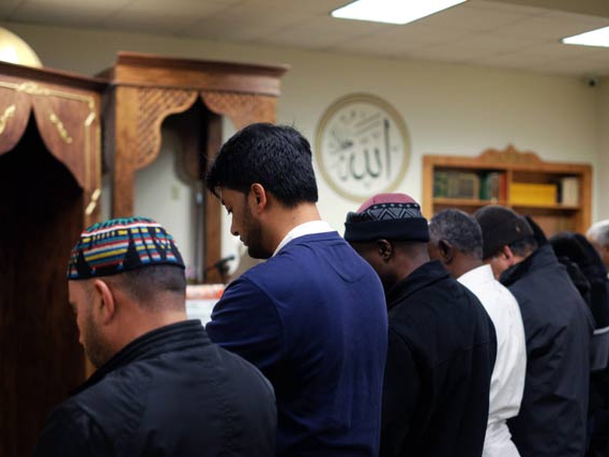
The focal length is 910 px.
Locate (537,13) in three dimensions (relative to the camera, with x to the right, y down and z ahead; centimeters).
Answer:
(136, -125, 529)

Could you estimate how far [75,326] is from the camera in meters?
4.74

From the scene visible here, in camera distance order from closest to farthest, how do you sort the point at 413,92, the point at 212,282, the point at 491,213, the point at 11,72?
the point at 491,213 → the point at 11,72 → the point at 212,282 → the point at 413,92

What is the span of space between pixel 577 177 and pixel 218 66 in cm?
425

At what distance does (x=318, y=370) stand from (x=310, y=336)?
0.07 meters

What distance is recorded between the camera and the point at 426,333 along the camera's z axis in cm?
219

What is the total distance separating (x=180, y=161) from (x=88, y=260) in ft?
16.1

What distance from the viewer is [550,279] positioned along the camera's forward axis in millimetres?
3257

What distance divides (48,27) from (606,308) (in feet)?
13.1

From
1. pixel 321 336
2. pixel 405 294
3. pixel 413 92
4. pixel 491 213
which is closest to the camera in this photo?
pixel 321 336

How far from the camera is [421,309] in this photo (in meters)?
2.23

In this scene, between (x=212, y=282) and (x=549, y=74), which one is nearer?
(x=212, y=282)

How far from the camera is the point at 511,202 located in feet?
25.8

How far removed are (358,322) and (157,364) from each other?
553 mm

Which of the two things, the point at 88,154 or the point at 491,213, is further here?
the point at 88,154

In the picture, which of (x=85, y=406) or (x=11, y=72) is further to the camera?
(x=11, y=72)

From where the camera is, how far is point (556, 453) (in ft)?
10.0

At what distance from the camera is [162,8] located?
216 inches

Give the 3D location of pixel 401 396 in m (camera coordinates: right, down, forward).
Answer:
(0.23, 0.39, 2.13)

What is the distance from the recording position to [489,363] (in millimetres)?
2387

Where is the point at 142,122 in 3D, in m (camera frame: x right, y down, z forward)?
(-0.90, -0.59, 5.02)

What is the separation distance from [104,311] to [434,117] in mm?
6305

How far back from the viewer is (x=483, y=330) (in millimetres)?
2354
